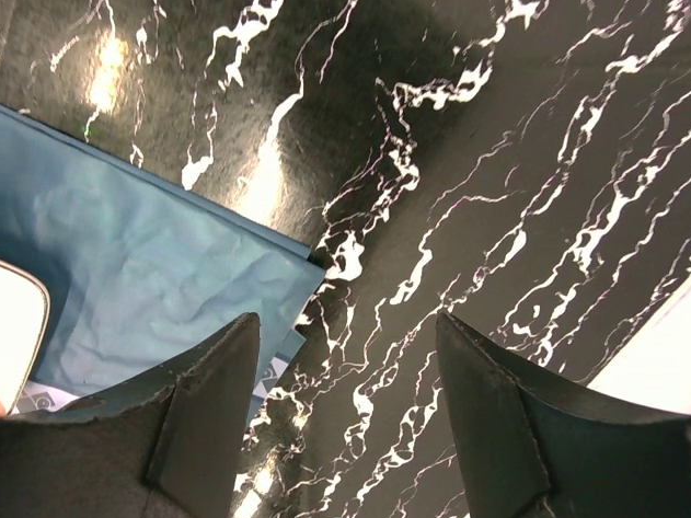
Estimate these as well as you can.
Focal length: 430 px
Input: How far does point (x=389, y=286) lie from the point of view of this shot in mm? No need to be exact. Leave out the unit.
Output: 337
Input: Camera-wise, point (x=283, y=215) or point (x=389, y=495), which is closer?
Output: point (x=283, y=215)
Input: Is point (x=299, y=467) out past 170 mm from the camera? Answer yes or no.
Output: Yes.
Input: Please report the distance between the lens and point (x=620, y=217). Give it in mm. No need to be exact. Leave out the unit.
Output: 325
